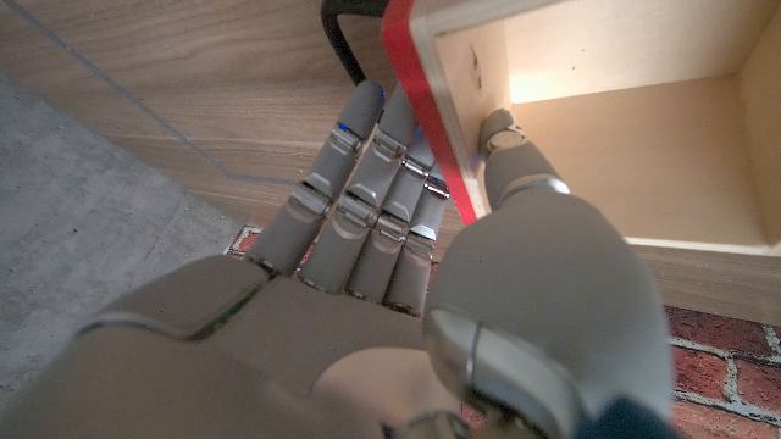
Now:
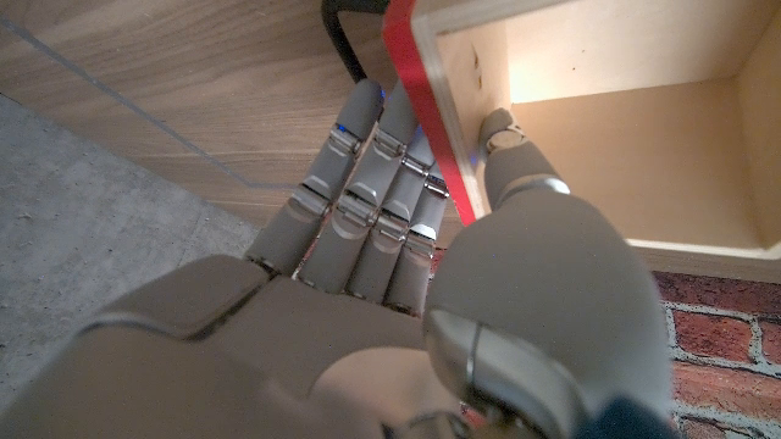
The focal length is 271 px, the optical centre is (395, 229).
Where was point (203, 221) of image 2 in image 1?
[181, 210]
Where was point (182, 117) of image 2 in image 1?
[160, 96]
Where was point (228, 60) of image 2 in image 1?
[205, 36]
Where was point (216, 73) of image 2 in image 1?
[193, 50]
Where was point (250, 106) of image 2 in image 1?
[229, 89]
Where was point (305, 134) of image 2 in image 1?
[285, 125]
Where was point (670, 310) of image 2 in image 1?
hidden
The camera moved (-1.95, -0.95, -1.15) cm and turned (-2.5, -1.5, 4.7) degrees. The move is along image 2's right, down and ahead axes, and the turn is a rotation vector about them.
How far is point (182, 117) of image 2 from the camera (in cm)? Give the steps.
Match in image 1: (160, 96)
Lens distortion: small, but non-square pixels can throw off triangulation
Depth by eye: about 33.4 cm
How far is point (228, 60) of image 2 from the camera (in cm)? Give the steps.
Match in image 1: (205, 36)
Lens distortion: small, but non-square pixels can throw off triangulation
Depth by eye: about 23.3 cm
